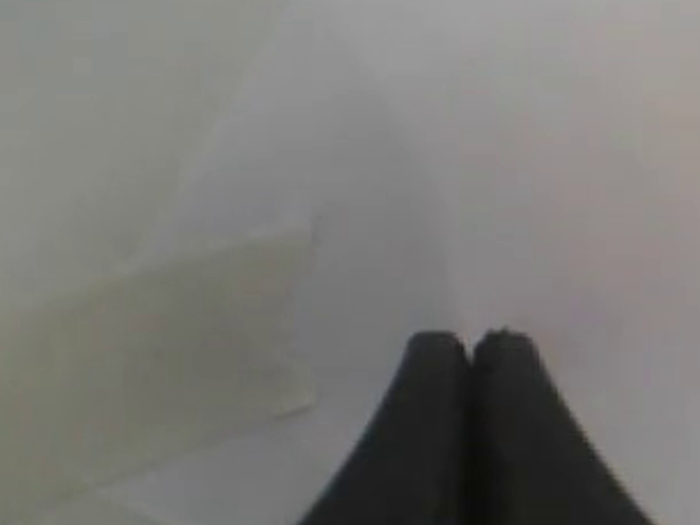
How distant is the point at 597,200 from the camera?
0.435 ft

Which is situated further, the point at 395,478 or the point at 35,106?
the point at 35,106

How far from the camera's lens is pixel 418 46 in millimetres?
125

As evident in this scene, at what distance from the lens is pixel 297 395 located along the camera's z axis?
0.388 ft

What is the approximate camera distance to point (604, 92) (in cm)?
13.4

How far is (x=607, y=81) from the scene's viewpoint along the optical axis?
13.4 cm

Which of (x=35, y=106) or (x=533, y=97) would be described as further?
(x=533, y=97)

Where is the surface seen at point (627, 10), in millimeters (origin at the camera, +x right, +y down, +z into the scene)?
(34, -31, 136)

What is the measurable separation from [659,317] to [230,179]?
5.5cm

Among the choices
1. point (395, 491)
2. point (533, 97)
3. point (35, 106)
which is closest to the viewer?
point (395, 491)

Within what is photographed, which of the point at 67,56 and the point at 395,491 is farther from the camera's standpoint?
the point at 67,56

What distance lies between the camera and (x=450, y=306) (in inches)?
4.92

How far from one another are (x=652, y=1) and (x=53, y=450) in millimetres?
86

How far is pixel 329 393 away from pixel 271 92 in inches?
1.25

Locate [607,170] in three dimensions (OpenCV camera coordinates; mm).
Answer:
(31, -11, 133)

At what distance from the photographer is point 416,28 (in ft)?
0.409

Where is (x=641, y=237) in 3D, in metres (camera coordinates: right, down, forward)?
(0.035, -0.003, 0.135)

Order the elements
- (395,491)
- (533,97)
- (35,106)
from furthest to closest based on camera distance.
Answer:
(533,97) → (35,106) → (395,491)

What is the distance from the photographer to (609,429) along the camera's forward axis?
0.432 ft

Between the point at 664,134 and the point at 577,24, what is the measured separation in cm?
1.8

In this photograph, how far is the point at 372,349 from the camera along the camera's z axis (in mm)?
122

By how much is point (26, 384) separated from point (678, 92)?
0.082 meters
